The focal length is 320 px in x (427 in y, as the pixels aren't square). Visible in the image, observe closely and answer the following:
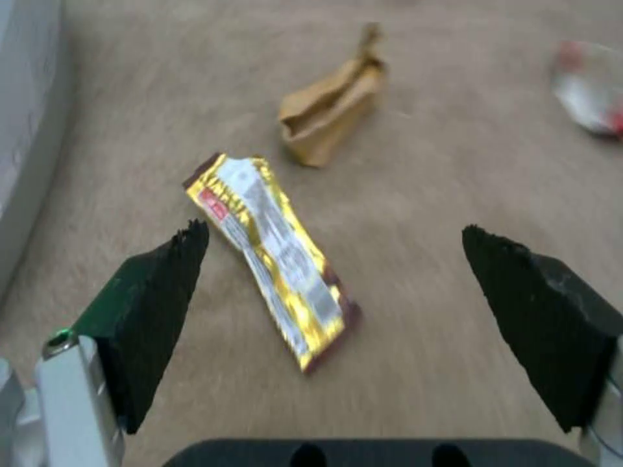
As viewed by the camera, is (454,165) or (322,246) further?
(454,165)

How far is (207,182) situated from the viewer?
344mm

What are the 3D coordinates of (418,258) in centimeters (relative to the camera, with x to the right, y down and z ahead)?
(13.3, 2.4, 39.1)

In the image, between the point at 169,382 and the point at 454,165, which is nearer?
the point at 169,382

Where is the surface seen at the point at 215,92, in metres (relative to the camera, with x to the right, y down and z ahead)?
(-0.131, -0.144, 0.433)

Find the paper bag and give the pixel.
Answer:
[328, 113]

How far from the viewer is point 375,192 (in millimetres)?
415

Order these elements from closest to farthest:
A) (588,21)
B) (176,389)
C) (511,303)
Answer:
(511,303)
(176,389)
(588,21)

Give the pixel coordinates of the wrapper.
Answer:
[276,253]

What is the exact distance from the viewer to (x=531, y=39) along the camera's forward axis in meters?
0.60

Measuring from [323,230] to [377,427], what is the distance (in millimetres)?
171

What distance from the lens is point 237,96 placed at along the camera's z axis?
0.44 metres

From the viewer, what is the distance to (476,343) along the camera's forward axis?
1.194ft

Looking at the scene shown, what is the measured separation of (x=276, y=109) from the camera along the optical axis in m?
0.44

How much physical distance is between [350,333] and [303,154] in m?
0.17

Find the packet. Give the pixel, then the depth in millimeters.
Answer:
[586,88], 533 millimeters

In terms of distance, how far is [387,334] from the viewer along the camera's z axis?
35.0 cm

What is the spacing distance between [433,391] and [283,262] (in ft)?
0.63

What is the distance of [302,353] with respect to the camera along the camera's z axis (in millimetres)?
318

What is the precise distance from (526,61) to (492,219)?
0.30m
